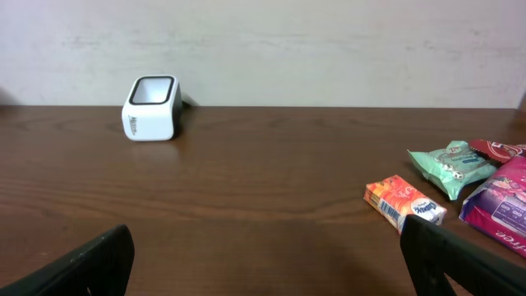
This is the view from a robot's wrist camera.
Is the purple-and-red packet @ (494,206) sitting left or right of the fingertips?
Relative to my fingers, the purple-and-red packet @ (494,206) is on my right.

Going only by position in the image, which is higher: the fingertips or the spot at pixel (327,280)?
In the image, the fingertips appear higher than the spot at pixel (327,280).

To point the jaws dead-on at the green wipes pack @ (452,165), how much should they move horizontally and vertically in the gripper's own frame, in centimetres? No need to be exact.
The alignment correction needed for the green wipes pack @ (452,165) in the end effector's frame is 26 cm right and 10 cm down.

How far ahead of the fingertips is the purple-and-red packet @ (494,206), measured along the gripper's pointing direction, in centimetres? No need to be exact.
Along where the gripper points, the separation between its tips and the purple-and-red packet @ (494,206) is 16 cm.

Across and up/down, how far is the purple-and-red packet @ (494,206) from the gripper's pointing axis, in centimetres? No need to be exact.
The alignment correction needed for the purple-and-red packet @ (494,206) in gripper coordinates is 25 cm right and 11 cm down.

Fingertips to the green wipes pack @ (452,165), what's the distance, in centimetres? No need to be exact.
The green wipes pack @ (452,165) sits 37 cm from the gripper's fingertips.

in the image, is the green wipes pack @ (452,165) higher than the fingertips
Yes.

